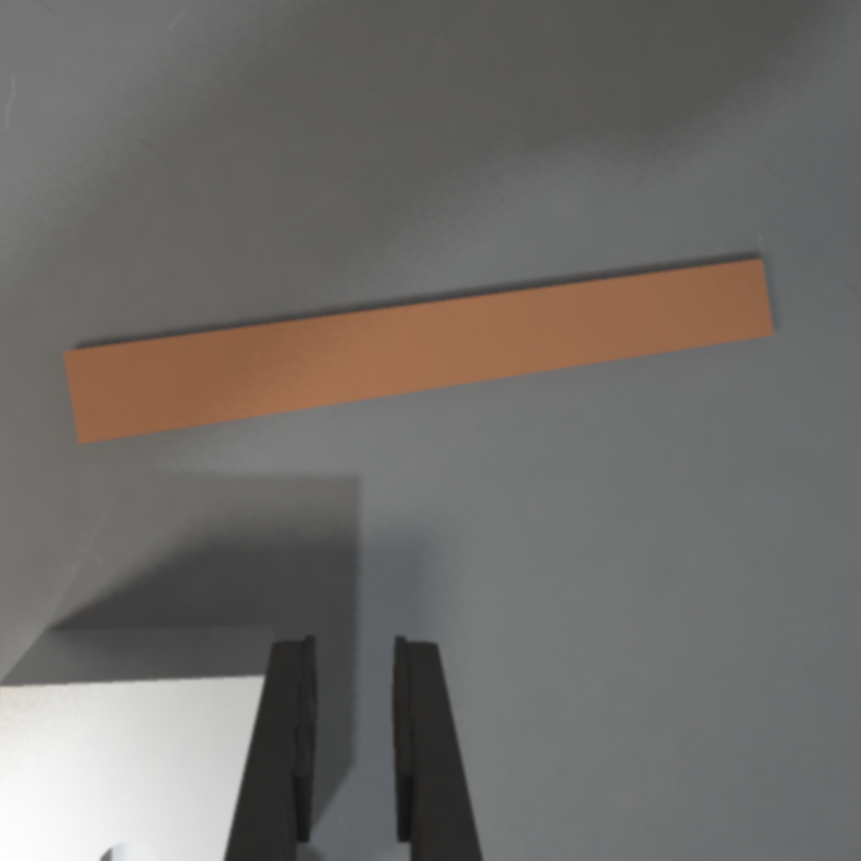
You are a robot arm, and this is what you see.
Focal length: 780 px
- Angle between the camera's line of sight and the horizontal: 73°
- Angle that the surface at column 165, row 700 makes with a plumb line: 90°
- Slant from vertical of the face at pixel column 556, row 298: 90°
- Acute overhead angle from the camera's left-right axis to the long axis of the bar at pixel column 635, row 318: 10°
